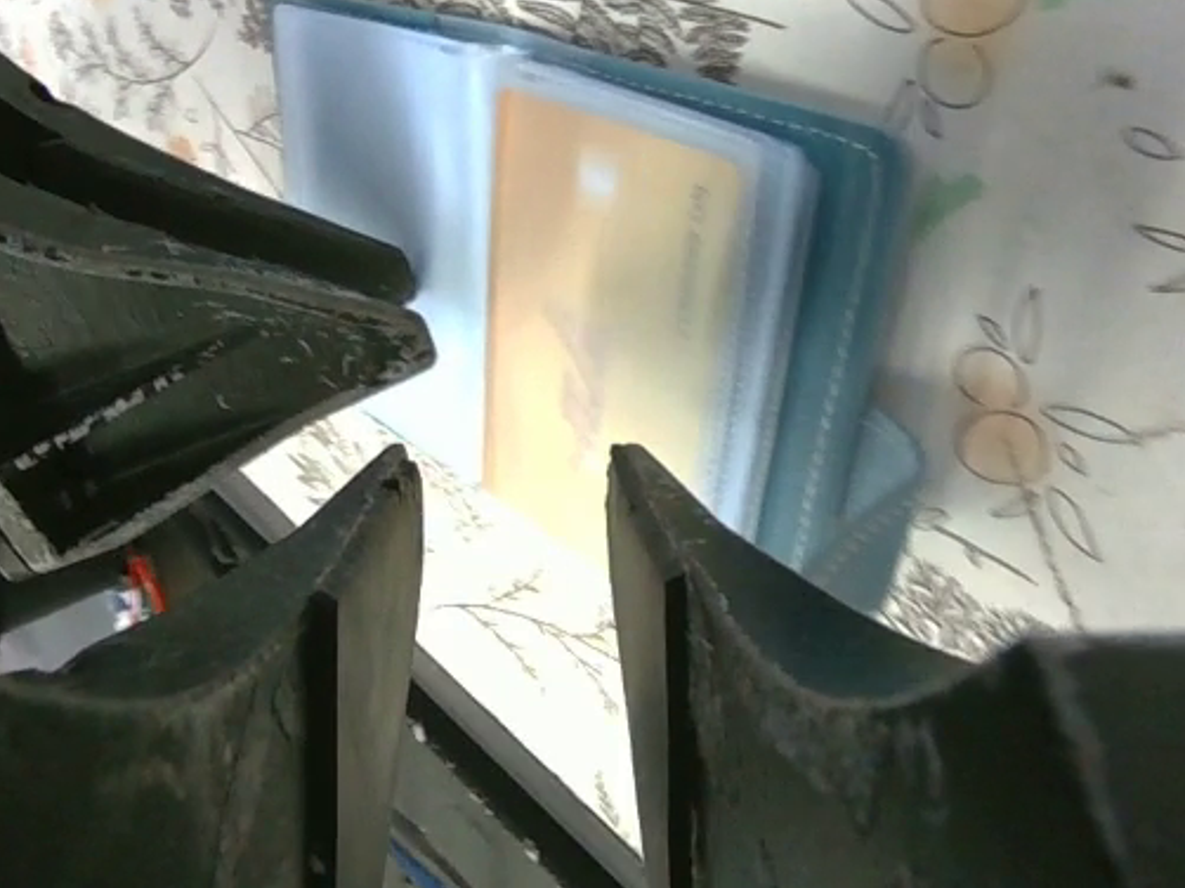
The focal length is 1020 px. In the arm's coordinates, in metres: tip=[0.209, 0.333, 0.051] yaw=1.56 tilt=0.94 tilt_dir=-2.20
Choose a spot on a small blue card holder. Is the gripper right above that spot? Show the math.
Small blue card holder: pixel (846, 456)
Going straight down, the gripper lands at: (666, 398)
Gap right in the image ~ 0.028 m
Gap up in the image ~ -0.003 m
Image right, in the arm's axes = (cos(yaw), sin(yaw)) = (cos(1.56), sin(1.56)) = (0.011, 1.000)
Image up, in the arm's axes = (-sin(yaw), cos(yaw)) = (-1.000, 0.011)
Move = gap right * image right + gap up * image up = 0.028 * (0.011, 1.000) + (-0.003) * (-1.000, 0.011) = (0.003, 0.028) m
Goal = tip + move = (0.209, 0.333) + (0.003, 0.028) = (0.212, 0.361) m
Distance to move = sqrt(0.003**2 + 0.028**2) = 0.028 m
Lined up (within 0.02 m)? 0.028 >= 0.02, so no
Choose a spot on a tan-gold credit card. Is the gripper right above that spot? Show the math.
Tan-gold credit card: pixel (617, 220)
Going straight down, the gripper lands at: (666, 398)
Gap right in the image ~ -0.012 m
Gap up in the image ~ 0.028 m
Image right, in the arm's axes = (cos(yaw), sin(yaw)) = (cos(1.56), sin(1.56)) = (0.011, 1.000)
Image up, in the arm's axes = (-sin(yaw), cos(yaw)) = (-1.000, 0.011)
Move = gap right * image right + gap up * image up = -0.012 * (0.011, 1.000) + 0.028 * (-1.000, 0.011) = (-0.028, -0.012) m
Goal = tip + move = (0.209, 0.333) + (-0.028, -0.012) = (0.181, 0.321) m
Distance to move = sqrt((-0.028)**2 + (-0.012)**2) = 0.030 m
Lined up (within 0.02 m)? 0.030 >= 0.02, so no
